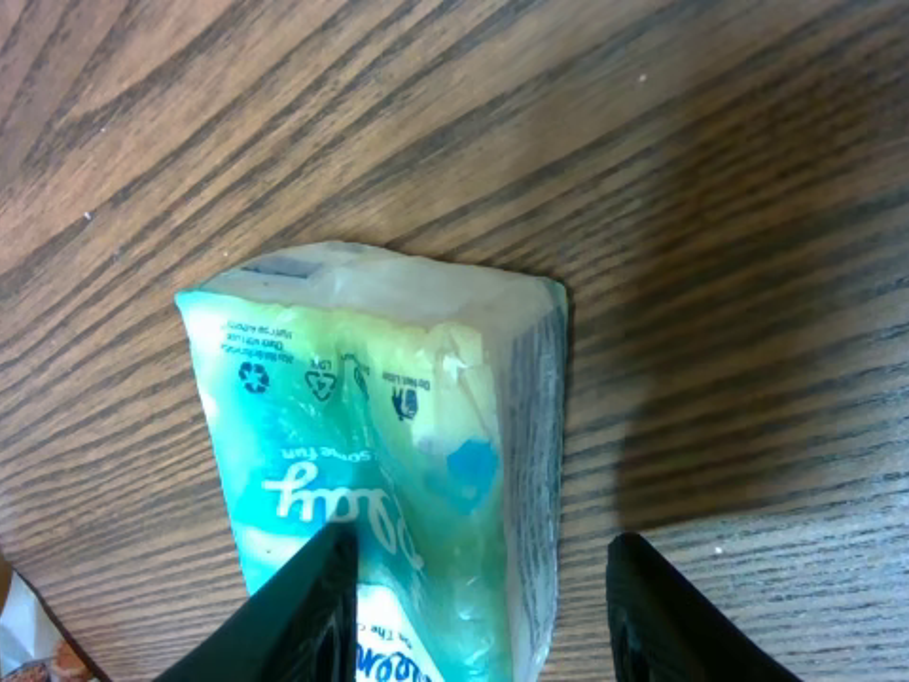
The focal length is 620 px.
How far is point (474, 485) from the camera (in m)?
0.078
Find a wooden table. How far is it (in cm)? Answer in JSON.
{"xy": [847, 285], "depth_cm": 7.8}
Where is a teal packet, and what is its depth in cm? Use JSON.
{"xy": [381, 446], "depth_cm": 8.3}
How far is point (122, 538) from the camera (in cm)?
16.5
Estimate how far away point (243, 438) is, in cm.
9.3
